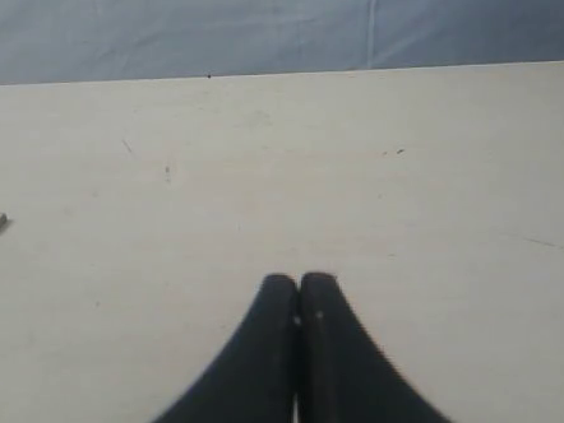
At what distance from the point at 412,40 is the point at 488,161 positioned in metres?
0.30

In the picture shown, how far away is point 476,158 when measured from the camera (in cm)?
53.6

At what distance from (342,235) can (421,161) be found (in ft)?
0.41

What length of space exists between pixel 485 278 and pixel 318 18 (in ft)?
1.48

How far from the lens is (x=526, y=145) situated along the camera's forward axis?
0.55 metres

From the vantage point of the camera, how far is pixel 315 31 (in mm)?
765

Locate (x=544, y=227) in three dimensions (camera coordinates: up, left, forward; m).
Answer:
(-0.011, -0.192, 0.458)

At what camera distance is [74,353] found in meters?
0.38

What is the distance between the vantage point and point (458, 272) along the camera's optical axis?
0.42m

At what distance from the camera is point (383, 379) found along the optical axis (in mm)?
82

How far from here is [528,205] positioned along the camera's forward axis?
1.576ft

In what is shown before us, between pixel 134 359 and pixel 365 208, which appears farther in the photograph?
pixel 365 208

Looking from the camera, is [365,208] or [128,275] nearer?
[128,275]

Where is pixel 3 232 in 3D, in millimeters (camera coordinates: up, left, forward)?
(-14, 203, 472)

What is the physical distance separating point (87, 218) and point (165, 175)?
0.08 meters

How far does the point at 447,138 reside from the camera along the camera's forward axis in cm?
56.5

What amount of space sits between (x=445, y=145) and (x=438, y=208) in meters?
0.10

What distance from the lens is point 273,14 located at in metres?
0.75

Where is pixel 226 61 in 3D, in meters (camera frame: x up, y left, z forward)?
(0.189, 0.070, 0.784)

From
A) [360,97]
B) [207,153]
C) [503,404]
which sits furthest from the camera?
[360,97]

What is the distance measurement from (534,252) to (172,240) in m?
0.25

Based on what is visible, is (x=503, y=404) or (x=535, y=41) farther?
(x=535, y=41)

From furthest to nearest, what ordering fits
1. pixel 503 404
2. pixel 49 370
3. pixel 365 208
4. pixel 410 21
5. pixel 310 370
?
pixel 410 21
pixel 365 208
pixel 49 370
pixel 503 404
pixel 310 370
